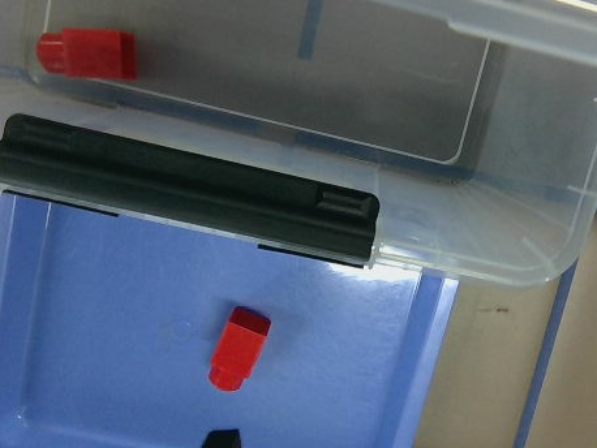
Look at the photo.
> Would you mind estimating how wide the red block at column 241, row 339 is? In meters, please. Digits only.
0.031
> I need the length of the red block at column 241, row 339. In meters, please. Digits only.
0.062
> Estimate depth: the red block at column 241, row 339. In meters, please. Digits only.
0.447
